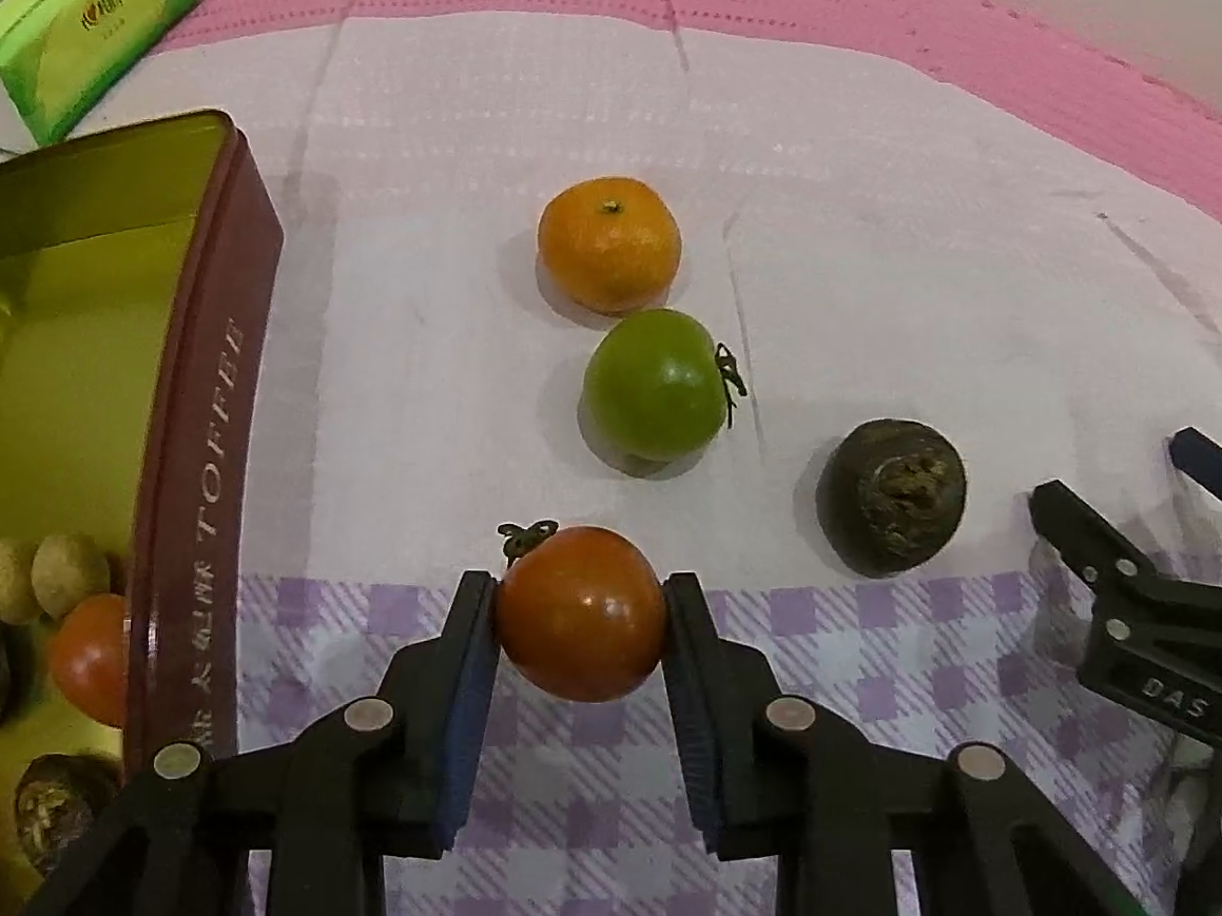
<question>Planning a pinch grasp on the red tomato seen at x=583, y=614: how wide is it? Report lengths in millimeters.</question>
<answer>29 mm</answer>
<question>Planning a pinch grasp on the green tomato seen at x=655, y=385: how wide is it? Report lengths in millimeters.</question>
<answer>39 mm</answer>
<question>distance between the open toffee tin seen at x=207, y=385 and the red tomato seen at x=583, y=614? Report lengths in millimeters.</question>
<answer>107 mm</answer>
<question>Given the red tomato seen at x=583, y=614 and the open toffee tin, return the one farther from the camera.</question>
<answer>The open toffee tin</answer>
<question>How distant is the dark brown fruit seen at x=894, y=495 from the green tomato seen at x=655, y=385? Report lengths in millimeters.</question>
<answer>69 mm</answer>
